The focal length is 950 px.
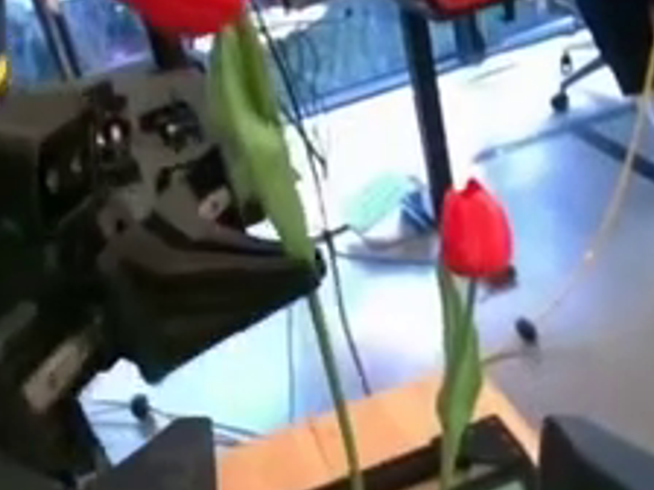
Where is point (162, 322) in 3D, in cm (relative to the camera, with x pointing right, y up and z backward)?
(-6.4, -3.0, -36.8)

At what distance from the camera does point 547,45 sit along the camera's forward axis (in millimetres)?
4142

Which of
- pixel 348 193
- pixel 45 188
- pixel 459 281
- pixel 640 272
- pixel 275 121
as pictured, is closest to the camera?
pixel 275 121

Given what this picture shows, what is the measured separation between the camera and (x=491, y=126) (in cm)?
356.6

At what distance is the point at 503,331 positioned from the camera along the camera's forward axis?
243.4 centimetres

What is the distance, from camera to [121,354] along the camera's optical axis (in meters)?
0.37

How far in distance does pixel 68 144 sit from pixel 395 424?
51.0 centimetres

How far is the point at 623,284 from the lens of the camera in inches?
98.79

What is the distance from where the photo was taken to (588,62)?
371.3 centimetres

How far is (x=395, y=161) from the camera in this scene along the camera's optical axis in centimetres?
338.7

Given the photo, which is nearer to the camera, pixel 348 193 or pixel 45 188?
pixel 45 188

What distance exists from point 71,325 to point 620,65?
9.967 ft

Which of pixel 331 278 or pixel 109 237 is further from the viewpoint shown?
pixel 331 278

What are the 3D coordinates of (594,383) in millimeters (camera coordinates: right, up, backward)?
(614, -321, -2180)

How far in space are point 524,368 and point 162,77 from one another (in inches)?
51.04

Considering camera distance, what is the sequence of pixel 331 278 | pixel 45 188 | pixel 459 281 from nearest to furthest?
pixel 45 188, pixel 459 281, pixel 331 278

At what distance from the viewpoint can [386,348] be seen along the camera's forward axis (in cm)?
246.2

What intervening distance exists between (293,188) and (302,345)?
223.3cm

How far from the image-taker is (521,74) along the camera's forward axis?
396.8cm

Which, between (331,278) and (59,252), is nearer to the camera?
(59,252)

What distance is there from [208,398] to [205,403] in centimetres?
2.6

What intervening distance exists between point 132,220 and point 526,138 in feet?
10.36

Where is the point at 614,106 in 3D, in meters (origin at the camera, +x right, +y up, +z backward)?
(1.046, 0.501, -3.503)
